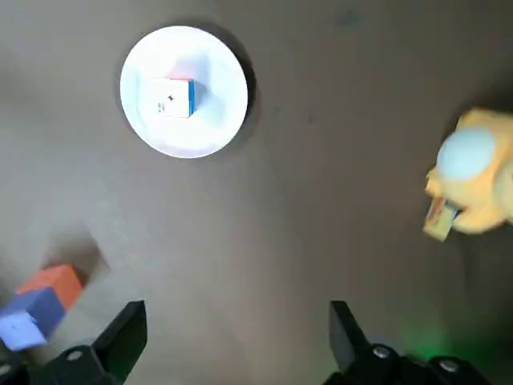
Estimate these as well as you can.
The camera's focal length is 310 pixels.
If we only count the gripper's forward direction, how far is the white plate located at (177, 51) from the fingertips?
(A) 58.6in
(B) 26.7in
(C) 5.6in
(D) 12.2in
(D) 12.2in

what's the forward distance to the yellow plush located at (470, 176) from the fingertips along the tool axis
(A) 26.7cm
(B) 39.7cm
(A) 26.7cm

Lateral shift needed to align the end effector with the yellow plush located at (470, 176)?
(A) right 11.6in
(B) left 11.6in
(A) right 11.6in

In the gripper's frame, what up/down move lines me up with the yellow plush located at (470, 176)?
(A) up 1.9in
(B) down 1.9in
(A) up 1.9in

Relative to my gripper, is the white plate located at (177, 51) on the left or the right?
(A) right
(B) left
(B) left

